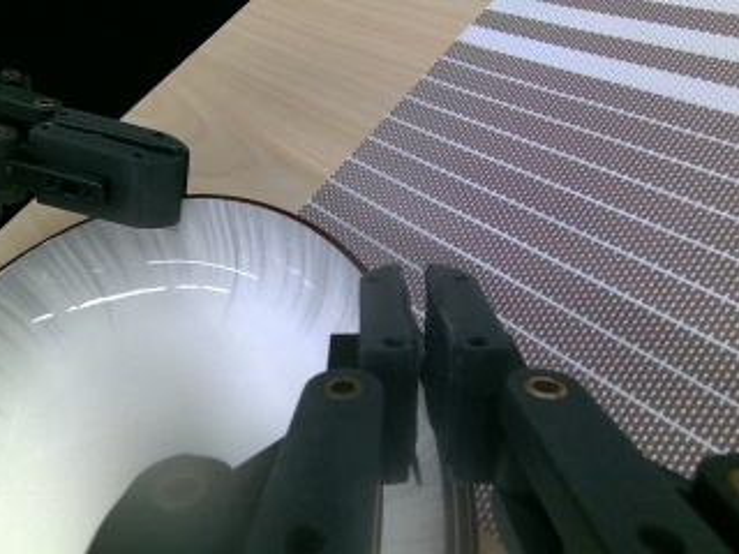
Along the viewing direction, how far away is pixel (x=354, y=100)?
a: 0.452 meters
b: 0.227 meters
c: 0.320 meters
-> b: 0.227 meters
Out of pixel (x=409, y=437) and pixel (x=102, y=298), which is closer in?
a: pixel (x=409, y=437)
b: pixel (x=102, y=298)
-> a: pixel (x=409, y=437)
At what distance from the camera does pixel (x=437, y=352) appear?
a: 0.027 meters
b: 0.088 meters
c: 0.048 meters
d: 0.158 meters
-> b: 0.088 meters
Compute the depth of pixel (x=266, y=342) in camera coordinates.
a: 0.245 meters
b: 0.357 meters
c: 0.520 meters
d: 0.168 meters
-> d: 0.168 meters
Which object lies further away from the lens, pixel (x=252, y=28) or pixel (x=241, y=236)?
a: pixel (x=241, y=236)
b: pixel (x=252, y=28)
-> b: pixel (x=252, y=28)
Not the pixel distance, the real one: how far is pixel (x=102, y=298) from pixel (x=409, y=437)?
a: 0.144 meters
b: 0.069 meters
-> a: 0.144 meters
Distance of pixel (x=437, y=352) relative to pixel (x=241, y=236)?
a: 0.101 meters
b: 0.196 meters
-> a: 0.101 meters
